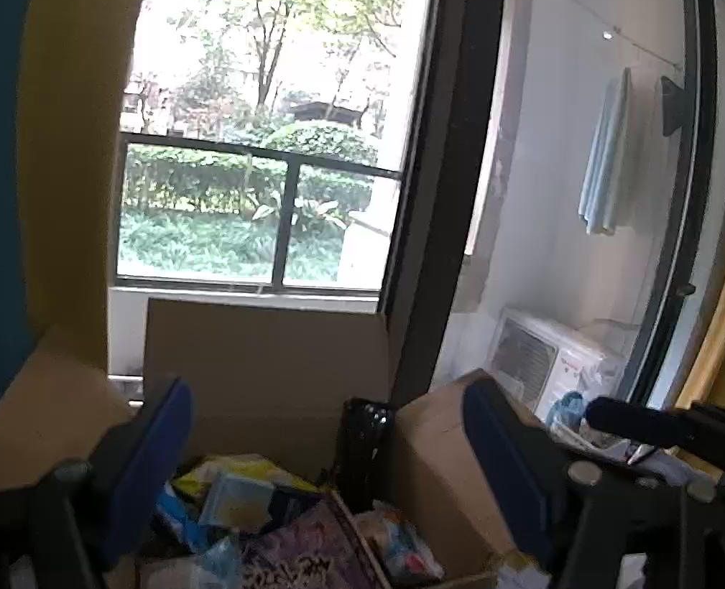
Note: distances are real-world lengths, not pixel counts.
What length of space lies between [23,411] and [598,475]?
0.983 ft

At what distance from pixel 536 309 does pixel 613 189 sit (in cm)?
78.2

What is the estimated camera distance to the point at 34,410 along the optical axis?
225 mm

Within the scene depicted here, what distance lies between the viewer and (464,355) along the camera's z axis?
7.334 feet

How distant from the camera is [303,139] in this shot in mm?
1775

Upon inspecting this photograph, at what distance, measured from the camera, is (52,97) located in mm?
219

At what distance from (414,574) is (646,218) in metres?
1.798

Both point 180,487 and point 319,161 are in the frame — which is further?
point 319,161

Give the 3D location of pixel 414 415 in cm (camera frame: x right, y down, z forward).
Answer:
(5.8, 13.4, 47.4)

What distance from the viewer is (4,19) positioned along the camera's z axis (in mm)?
155

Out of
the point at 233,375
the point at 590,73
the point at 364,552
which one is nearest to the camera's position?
the point at 364,552

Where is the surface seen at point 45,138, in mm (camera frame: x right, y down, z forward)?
(-214, -105, 230)

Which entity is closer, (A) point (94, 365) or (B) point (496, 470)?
(B) point (496, 470)

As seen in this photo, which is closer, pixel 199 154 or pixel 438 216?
pixel 438 216

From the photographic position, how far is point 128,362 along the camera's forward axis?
1.623 m

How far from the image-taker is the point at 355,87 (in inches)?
69.52

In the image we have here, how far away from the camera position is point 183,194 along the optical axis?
1645 millimetres

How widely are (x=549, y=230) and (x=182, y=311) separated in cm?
190.9

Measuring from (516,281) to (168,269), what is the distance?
1.604 meters

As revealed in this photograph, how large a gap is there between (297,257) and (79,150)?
5.505 ft

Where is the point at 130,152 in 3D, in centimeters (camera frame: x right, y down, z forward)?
(-90.9, -55.7, 150.4)

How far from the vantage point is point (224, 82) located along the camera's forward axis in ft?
5.066

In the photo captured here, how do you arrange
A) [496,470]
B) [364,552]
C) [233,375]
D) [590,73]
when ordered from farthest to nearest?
[590,73]
[233,375]
[364,552]
[496,470]
